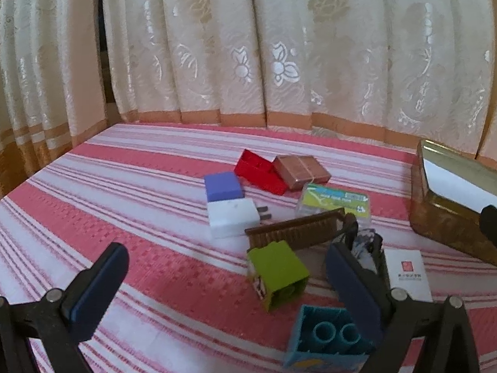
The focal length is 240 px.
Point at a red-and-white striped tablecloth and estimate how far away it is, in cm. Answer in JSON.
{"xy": [116, 191], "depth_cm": 30.3}
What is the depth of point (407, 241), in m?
0.19
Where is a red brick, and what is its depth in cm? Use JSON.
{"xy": [257, 169], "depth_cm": 26.4}
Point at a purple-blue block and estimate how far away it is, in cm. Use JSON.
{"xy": [223, 185], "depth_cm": 26.2}
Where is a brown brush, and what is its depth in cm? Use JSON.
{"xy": [294, 231], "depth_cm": 19.4}
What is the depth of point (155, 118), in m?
0.55
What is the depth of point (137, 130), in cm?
51.5
